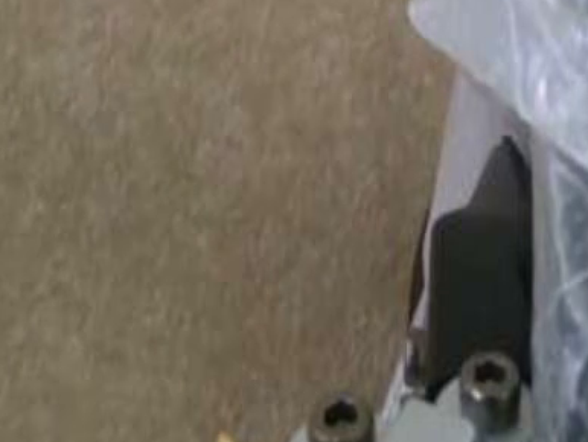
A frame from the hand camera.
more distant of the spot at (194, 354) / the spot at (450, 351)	spot at (194, 354)
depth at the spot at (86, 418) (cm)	37.5
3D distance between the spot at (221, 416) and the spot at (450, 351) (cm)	28.5
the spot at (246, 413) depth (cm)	38.4
